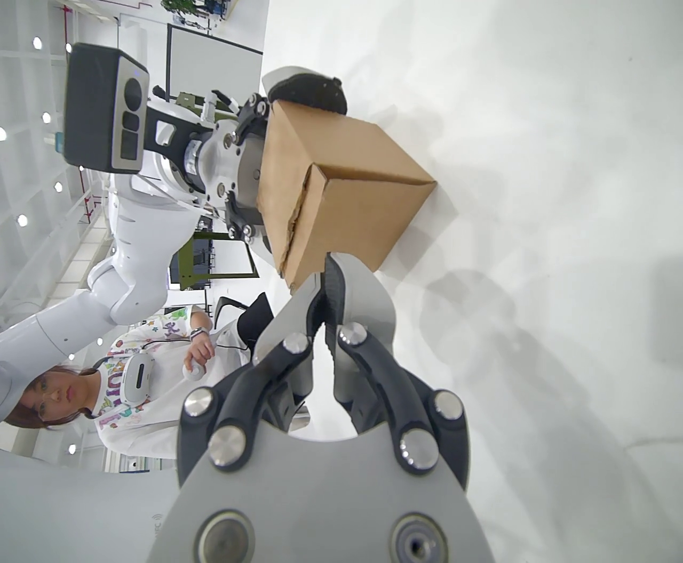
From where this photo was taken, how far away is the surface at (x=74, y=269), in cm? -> 510.1 cm
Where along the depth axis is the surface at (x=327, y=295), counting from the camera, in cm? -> 11.1 cm
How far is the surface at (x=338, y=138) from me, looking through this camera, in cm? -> 14.7 cm
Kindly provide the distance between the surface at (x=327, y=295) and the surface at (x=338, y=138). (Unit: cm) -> 9.6 cm
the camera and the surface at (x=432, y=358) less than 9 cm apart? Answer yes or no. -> no
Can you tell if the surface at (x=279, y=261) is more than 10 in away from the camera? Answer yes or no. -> no
